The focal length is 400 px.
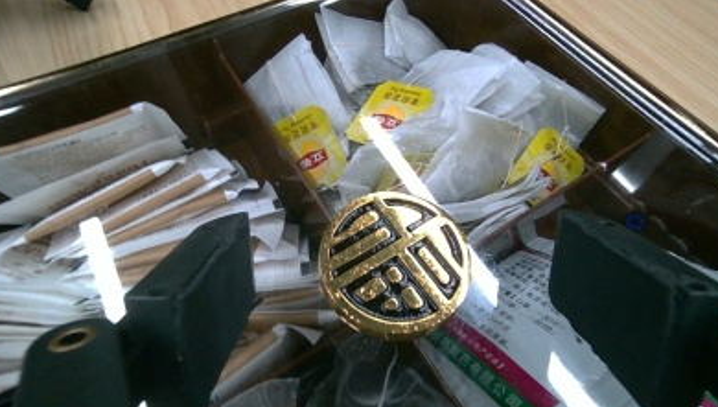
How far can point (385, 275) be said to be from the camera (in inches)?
3.31

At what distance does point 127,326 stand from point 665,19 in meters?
0.354

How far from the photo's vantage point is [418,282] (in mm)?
83

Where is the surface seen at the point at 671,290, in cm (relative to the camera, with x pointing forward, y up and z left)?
(6.1, -1.3, -4.9)

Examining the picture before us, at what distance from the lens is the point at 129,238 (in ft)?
0.445

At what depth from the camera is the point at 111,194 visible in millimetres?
143

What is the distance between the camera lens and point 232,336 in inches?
3.16

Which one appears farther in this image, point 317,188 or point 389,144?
point 317,188

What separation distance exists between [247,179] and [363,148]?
5.0cm

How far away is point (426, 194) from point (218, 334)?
0.087 metres

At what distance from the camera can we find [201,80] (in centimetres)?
16.8

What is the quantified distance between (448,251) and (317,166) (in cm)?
8.7

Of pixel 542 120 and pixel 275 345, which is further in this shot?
pixel 542 120

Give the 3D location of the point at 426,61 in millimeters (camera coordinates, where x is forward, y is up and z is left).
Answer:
(177, 63, -30)

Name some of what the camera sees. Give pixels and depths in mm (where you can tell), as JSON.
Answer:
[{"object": "clear lid", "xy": [551, 371]}, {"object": "printed packet", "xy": [520, 352], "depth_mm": 119}, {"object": "round gold-and-black knob", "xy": [396, 264], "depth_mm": 85}]

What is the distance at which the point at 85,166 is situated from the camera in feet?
0.486

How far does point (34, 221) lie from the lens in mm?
140

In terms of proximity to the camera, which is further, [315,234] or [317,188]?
[317,188]
